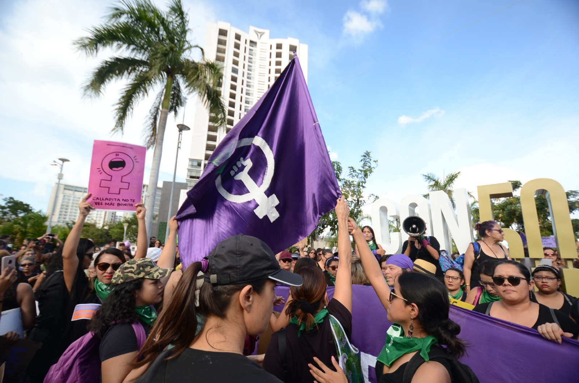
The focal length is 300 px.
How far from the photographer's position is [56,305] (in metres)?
2.80

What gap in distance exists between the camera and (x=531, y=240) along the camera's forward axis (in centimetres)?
757

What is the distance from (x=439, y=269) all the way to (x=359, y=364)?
12.9 feet

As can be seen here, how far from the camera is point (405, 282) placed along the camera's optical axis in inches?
77.2

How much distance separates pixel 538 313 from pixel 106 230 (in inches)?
2575

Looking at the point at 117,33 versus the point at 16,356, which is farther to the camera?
the point at 117,33

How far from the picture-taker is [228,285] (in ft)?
4.24

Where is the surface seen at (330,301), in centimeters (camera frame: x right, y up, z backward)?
(29, -79, -217)

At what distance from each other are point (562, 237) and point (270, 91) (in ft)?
26.0

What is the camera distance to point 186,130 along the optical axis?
61.4ft

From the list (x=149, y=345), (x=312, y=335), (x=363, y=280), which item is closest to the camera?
(x=149, y=345)

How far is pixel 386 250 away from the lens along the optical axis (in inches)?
457

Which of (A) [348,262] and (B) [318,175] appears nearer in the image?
(A) [348,262]

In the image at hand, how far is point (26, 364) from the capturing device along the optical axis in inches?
90.0

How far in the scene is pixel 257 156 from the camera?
3.58 metres

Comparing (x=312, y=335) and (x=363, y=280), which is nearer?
(x=312, y=335)

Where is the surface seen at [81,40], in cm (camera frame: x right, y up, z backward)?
(-708, 515, -1028)

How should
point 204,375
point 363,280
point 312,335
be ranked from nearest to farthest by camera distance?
point 204,375 < point 312,335 < point 363,280

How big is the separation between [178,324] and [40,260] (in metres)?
7.44

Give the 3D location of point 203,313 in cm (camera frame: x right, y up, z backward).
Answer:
(-36, -52, -129)

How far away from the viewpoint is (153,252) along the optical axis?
4.82m

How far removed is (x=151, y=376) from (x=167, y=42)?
12.6 meters

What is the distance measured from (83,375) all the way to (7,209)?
56380 mm
